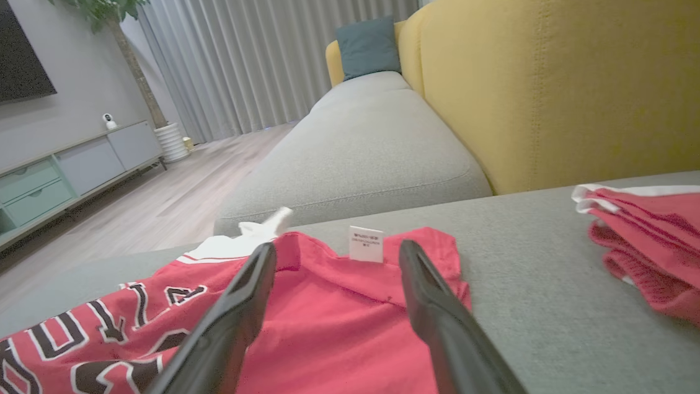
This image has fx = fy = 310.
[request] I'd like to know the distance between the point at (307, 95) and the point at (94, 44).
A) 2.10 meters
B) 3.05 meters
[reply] A
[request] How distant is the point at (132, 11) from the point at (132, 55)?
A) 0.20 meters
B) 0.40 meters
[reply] B
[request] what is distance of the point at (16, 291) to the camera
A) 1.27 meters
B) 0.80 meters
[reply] A
